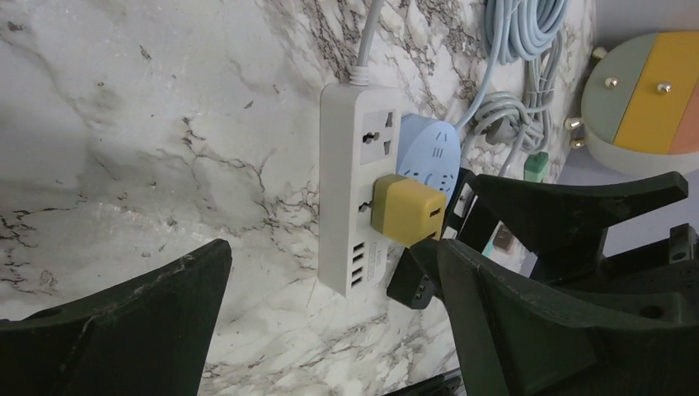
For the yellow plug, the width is 5.0 centimeters.
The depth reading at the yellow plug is 23.9 centimeters.
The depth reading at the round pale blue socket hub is 29.2 centimeters.
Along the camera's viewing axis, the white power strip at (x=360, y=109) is 21.8 centimeters out.
